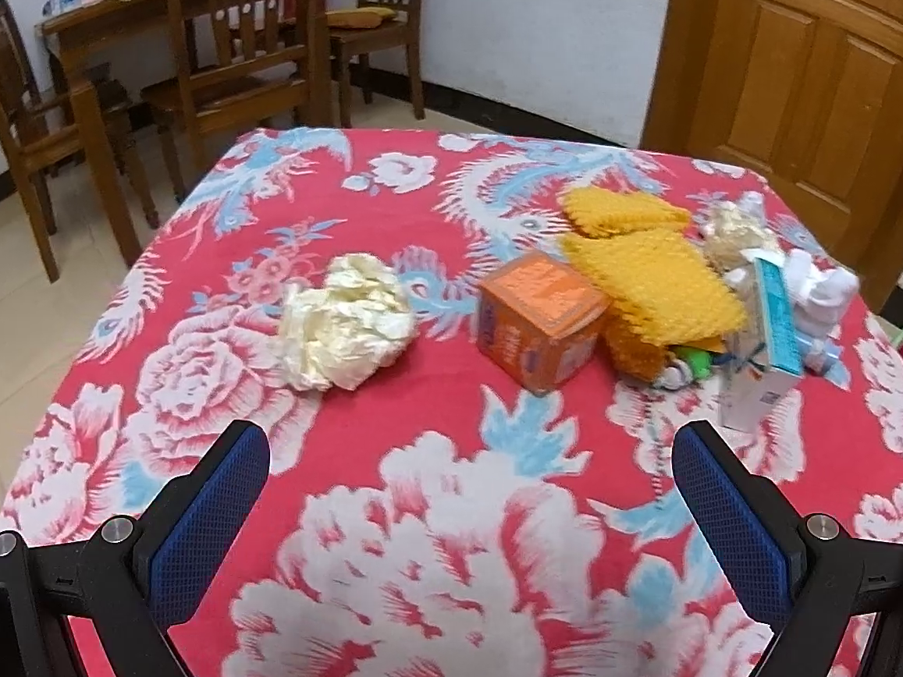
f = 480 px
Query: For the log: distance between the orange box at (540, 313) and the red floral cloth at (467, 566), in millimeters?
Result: Just about 113 mm.
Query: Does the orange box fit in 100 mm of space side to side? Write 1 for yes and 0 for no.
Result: 1
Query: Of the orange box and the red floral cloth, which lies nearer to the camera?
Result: Closer: the red floral cloth
